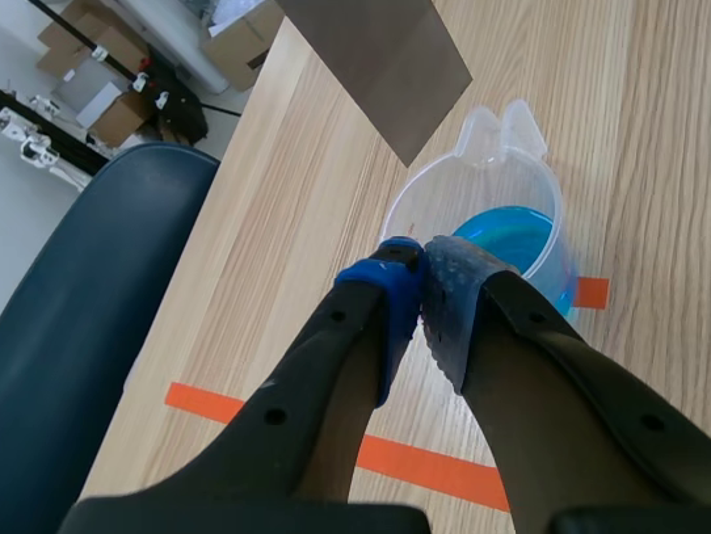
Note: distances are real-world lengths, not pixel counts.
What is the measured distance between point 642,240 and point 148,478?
397 mm

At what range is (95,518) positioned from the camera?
0.152 feet

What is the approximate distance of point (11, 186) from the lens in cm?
170.2

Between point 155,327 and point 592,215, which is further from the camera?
point 155,327

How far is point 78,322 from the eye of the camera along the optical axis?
1.765 feet

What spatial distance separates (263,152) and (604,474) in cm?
50.6

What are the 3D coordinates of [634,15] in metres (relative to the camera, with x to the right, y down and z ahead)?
(0.197, -0.178, 0.353)

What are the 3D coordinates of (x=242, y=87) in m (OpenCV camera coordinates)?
(-0.487, -0.775, 2.233)

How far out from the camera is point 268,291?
0.435 m

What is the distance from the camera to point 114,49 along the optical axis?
2.087 meters

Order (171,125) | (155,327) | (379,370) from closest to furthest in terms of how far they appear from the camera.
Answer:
(379,370) → (155,327) → (171,125)

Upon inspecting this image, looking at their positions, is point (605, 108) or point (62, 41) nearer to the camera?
point (605, 108)

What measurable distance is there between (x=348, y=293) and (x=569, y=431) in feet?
0.148

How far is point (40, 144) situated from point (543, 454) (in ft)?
5.834

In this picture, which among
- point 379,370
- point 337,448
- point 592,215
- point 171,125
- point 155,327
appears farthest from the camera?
point 171,125

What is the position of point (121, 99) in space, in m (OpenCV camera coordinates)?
(-0.882, -0.635, 1.965)

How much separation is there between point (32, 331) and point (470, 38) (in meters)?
0.503

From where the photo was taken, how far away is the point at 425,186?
0.921 ft

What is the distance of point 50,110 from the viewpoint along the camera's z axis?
1.724 meters

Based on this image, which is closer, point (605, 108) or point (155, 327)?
point (605, 108)

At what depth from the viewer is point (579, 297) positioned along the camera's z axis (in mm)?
288

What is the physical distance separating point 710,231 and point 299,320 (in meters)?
0.274

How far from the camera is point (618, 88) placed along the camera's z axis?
0.334 metres
